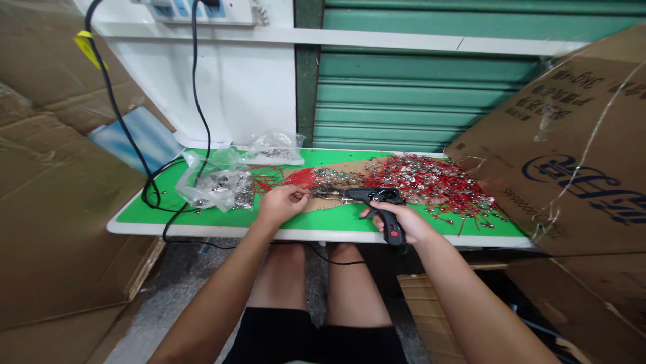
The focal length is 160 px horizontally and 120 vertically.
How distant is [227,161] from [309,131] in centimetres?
29.2

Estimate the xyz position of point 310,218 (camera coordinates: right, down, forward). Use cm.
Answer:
(-3.0, 11.2, 36.1)

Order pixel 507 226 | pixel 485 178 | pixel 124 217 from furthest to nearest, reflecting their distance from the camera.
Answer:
pixel 124 217, pixel 485 178, pixel 507 226

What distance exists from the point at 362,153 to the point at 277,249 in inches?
19.09

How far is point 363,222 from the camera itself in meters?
0.369

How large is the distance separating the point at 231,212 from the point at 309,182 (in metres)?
0.220

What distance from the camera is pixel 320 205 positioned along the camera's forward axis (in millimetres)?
386

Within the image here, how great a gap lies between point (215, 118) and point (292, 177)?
1.196 ft

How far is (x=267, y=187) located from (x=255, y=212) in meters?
0.095

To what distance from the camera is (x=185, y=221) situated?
32.7 centimetres

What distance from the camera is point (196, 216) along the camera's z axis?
1.114 ft

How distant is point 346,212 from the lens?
0.386m

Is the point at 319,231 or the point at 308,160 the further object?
the point at 308,160

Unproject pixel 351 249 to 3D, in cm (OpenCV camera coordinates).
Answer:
(8.5, 27.6, 49.5)

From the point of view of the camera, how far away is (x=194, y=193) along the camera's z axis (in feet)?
0.850

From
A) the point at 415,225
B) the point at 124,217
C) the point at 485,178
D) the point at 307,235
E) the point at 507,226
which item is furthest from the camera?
the point at 124,217

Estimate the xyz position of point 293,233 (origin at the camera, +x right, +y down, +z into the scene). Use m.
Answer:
(-0.064, 0.147, 0.332)

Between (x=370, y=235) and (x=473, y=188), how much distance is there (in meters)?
0.365

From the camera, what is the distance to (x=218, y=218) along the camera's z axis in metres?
0.342

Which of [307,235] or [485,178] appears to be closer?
[307,235]

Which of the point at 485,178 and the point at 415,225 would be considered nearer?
the point at 415,225

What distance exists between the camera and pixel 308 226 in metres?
0.348

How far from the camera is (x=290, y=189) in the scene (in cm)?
34.8
